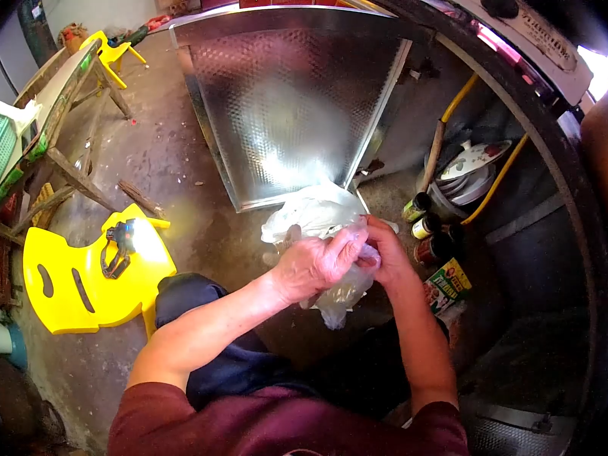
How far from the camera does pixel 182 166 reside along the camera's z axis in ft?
2.902

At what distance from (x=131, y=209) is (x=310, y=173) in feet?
1.804

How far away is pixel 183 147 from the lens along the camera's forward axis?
3.015ft

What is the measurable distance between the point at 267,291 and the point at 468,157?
1.958 feet

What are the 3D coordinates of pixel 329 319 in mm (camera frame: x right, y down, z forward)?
(45, 163, 391)

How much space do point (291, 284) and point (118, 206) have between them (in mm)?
935

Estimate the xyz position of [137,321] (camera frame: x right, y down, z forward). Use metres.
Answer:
(-0.592, 0.335, 0.627)

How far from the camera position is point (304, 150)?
2.236 ft

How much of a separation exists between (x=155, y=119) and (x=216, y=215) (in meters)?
0.731

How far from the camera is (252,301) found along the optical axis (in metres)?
0.289

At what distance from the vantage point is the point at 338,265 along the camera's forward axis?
0.285 m

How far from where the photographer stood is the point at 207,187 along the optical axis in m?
0.859

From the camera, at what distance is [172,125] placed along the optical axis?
96.8 cm

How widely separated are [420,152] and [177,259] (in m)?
0.957

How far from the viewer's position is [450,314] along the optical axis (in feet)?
1.870

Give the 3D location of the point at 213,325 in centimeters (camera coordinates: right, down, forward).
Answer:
(-11.5, 12.5, 26.3)

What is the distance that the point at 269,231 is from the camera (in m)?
0.431

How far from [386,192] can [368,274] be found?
0.528m
